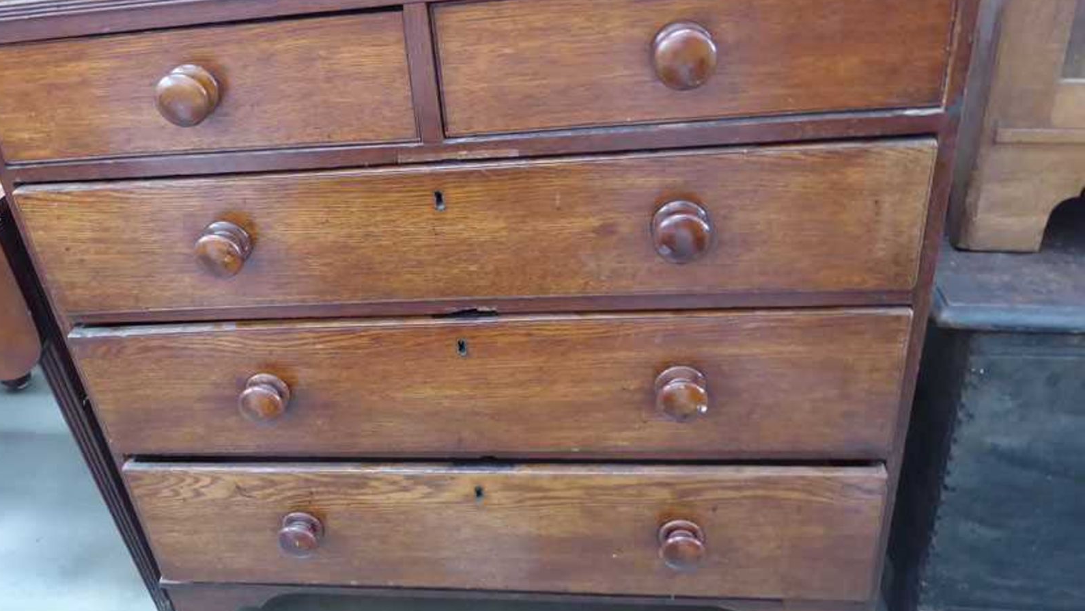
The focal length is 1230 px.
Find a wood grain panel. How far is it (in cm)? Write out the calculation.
Location: (494, 230)
Edges: (35, 250), (920, 210)
Span in pixels = √((920 − 35)² + (250 − 210)²) = 886 px
Actual span ≈ 100.1 cm
Distance = focal length × actual span ÷ span in pixels = 1230 × 100.1 ÷ 886 = 139.0 cm
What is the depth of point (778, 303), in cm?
139.6
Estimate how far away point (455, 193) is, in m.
1.37
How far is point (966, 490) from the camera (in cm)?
156.3
